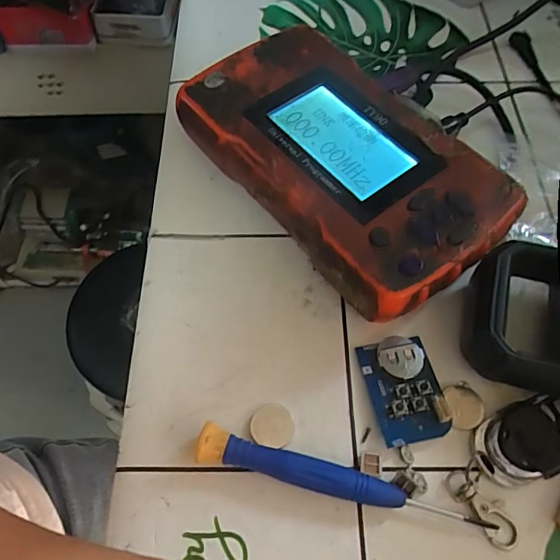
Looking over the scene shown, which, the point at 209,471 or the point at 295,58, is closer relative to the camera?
the point at 209,471

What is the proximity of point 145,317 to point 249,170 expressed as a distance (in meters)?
0.091

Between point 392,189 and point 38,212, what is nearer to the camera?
point 392,189

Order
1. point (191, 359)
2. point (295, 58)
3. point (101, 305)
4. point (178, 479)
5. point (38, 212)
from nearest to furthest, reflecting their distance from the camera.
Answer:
point (178, 479)
point (191, 359)
point (295, 58)
point (101, 305)
point (38, 212)

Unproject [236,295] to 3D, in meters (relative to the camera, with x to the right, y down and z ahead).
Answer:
(-0.022, 0.008, 0.238)

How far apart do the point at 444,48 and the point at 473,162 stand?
0.471 feet

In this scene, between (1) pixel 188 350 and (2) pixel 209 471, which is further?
(1) pixel 188 350

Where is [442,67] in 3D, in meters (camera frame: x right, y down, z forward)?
(0.108, -0.141, 0.318)

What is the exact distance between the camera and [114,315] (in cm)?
75.3

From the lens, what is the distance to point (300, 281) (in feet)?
0.794

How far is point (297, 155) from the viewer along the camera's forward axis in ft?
0.769

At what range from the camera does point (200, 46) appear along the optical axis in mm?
413

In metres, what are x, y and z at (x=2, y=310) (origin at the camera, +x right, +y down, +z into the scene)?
(-0.630, 0.069, 1.033)

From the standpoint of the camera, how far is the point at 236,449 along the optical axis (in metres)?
0.191

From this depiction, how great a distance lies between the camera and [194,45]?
413mm

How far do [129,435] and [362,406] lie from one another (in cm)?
10.6

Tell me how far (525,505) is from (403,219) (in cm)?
13.2

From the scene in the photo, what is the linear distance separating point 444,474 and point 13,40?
590 mm

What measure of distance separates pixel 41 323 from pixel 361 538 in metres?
1.011

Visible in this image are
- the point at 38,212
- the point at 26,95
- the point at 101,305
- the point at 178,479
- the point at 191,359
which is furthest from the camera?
the point at 38,212

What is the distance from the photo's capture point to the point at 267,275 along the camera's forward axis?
0.244 m

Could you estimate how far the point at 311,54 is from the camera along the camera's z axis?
0.272 metres

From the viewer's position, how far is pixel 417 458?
20.2 cm
